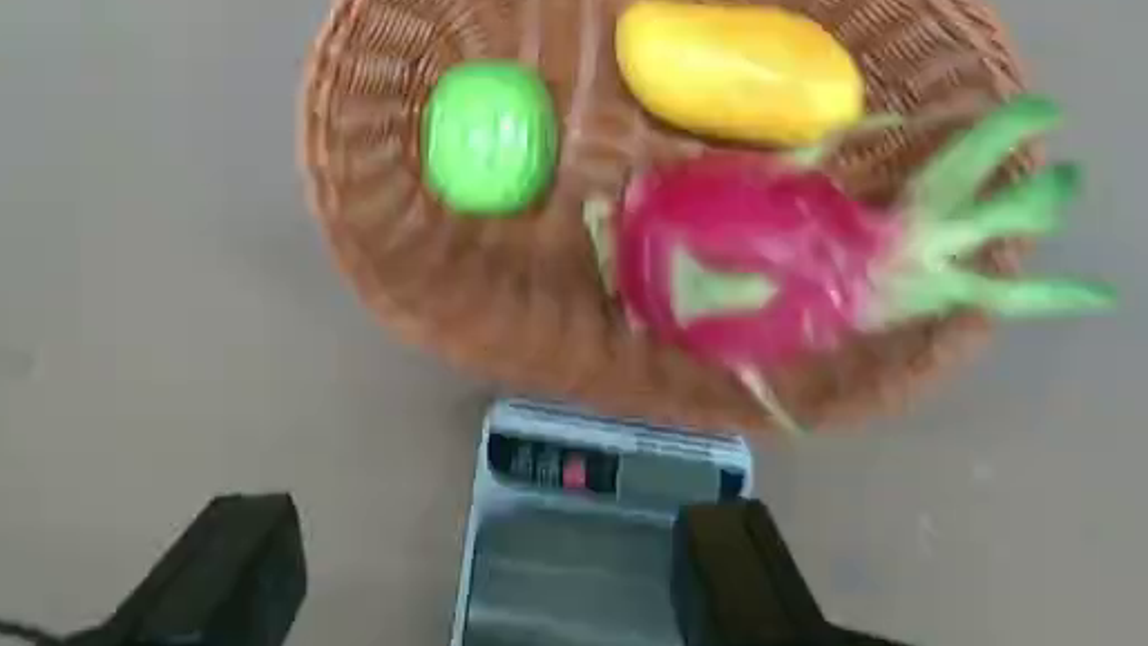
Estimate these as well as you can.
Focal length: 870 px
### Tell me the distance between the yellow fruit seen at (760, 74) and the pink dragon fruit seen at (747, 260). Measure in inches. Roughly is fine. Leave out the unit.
4

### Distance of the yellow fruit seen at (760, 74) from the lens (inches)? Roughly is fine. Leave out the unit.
15

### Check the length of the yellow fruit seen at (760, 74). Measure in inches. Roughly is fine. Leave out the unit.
4

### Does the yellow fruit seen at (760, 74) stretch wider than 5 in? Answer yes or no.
No

